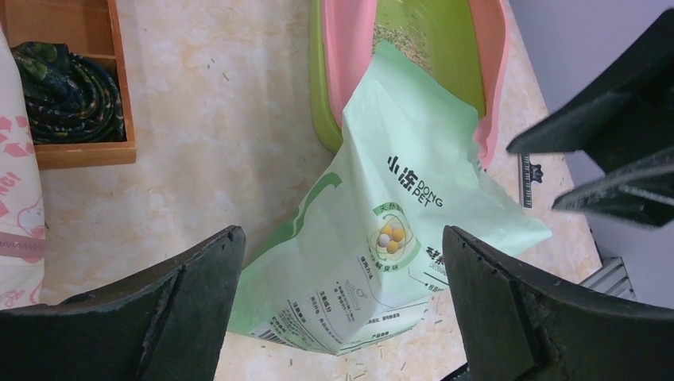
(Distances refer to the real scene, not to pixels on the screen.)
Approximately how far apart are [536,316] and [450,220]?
0.189m

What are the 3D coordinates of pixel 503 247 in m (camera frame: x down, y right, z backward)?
(0.045, 0.127, -0.270)

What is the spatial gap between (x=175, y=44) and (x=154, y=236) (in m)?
0.221

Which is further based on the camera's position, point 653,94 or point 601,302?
point 653,94

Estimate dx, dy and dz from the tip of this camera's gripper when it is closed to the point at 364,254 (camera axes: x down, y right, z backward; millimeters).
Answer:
(25, 15, -87)

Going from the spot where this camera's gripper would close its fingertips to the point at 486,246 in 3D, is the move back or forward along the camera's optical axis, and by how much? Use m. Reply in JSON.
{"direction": "back", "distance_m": 0.031}

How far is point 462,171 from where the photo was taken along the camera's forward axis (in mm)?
269

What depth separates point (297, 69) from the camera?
0.468 meters

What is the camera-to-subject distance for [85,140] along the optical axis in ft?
0.973

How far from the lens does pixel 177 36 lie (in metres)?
0.397

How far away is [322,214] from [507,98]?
0.603 meters

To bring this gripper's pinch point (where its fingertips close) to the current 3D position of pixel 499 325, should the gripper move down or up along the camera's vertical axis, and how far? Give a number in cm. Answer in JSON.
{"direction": "down", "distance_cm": 1.9}

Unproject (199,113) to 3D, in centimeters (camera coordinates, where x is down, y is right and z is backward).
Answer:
(-8.7, -16.3, -39.0)

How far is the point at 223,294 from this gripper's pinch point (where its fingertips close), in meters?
0.053

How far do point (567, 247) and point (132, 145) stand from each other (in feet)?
2.521

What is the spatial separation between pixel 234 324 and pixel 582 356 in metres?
0.300

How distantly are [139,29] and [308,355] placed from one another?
414mm

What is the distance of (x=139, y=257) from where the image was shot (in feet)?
1.088

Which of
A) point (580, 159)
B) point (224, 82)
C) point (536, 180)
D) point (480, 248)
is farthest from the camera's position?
point (580, 159)

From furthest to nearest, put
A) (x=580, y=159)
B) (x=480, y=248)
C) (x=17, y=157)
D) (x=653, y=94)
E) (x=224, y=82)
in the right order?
1. (x=580, y=159)
2. (x=224, y=82)
3. (x=17, y=157)
4. (x=653, y=94)
5. (x=480, y=248)

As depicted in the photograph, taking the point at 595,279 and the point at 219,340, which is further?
the point at 595,279

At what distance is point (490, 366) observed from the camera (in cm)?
10.1

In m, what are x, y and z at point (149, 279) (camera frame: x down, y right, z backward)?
(0.023, -0.050, -0.088)

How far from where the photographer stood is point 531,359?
7.9 centimetres

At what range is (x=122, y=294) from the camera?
0.076 m

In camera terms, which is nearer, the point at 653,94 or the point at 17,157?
the point at 653,94

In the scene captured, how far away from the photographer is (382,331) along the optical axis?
10.83 inches
